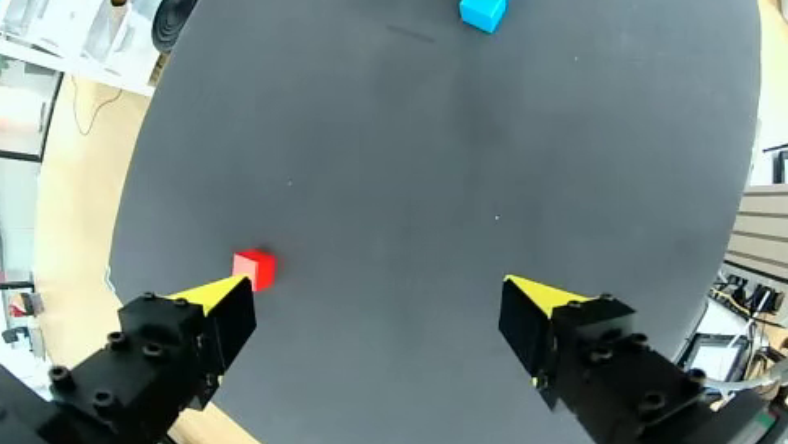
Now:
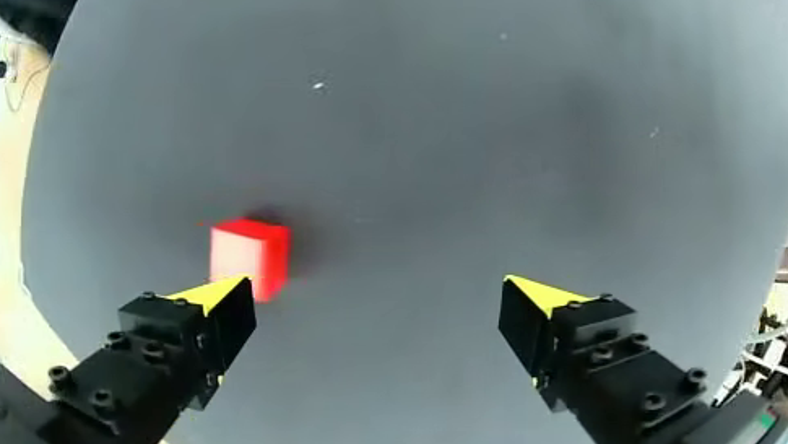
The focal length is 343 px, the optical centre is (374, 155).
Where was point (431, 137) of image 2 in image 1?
[342, 216]
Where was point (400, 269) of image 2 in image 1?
[326, 284]
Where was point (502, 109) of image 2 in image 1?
[381, 202]
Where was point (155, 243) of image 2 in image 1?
[207, 259]
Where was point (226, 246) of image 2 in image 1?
[241, 265]
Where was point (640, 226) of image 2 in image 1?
[482, 280]
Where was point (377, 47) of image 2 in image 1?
[318, 165]
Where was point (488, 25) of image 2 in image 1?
[378, 150]
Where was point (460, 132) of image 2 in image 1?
[357, 214]
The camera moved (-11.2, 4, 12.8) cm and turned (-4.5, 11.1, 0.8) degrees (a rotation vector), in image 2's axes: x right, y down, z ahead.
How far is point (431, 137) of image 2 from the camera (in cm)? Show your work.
Same point in image 1: (342, 216)
Lens distortion: small
Without the rotation = (342, 216) rotated by (4.5, -11.1, -0.8) degrees = (274, 191)
Disparity in x = 274 - 431 = -157 px
Pixels from centre = 274 - 374 = -100 px
Depth = (focal length · move right - pixels from centre · move ahead) / disparity = (343 · (-11.2) - (-100) · 12.8) / (-157) = (-3841.6 - (-1280)) / (-157) = -2561.6 / (-157) = 16.3 cm
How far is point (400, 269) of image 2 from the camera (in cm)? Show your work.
Same point in image 1: (326, 284)
Lens distortion: small
Without the rotation = (326, 284) rotated by (4.5, -11.1, -0.8) degrees = (259, 260)
Disparity in x = 259 - 400 = -141 px
Pixels from centre = 259 - 374 = -115 px
Depth = (focal length · move right - pixels from centre · move ahead) / disparity = (343 · (-11.2) - (-115) · 12.8) / (-141) = (-3841.6 - (-1472)) / (-141) = -2369.6 / (-141) = 16.8 cm
